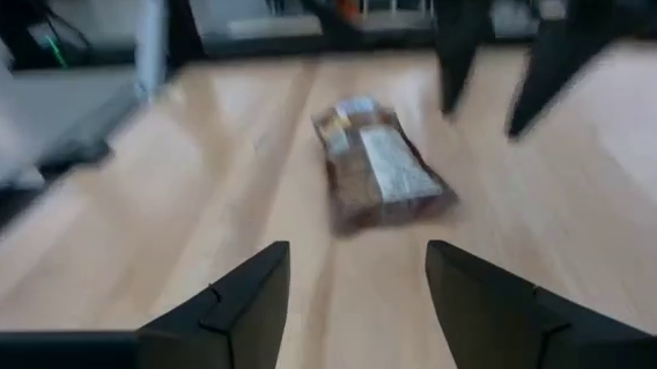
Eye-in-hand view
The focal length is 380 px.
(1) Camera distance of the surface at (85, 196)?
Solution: The depth of the surface at (85, 196) is 0.278 m.
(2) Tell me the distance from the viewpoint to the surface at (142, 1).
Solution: The surface at (142, 1) has a depth from the camera of 0.437 m.
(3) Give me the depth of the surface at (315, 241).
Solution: The camera is separated from the surface at (315, 241) by 0.221 m.
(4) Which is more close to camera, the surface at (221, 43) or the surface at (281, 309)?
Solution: Between the surface at (221, 43) and the surface at (281, 309), the one closer to the camera is the surface at (281, 309).
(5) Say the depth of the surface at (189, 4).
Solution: Measured from the camera, the surface at (189, 4) is 0.483 m away.
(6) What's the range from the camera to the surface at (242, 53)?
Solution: By my estimate, the surface at (242, 53) is 0.490 m from the camera.
